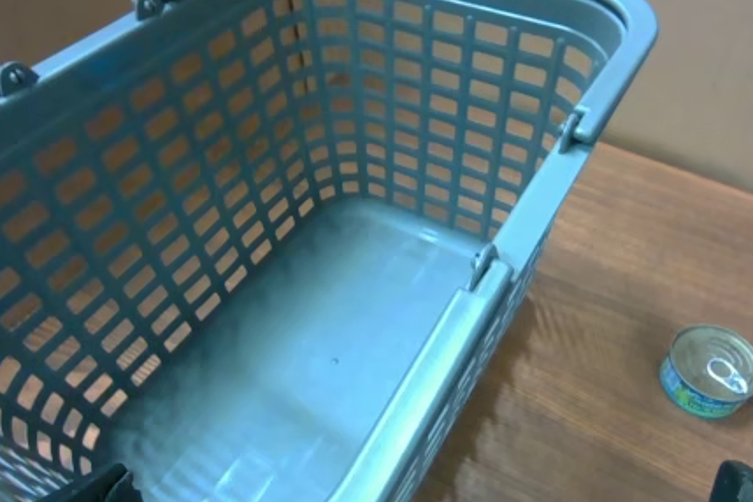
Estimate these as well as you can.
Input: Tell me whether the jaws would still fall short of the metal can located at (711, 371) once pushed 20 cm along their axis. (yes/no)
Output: Yes.
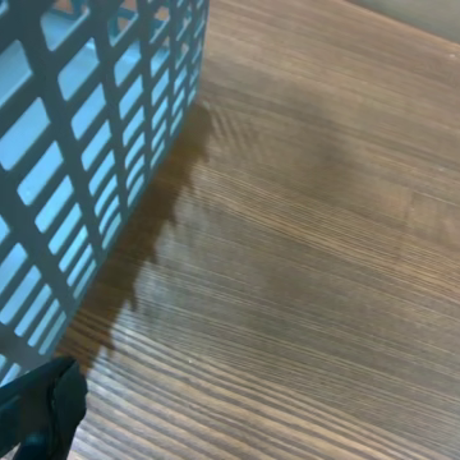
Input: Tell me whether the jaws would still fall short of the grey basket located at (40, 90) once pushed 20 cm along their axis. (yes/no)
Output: No.
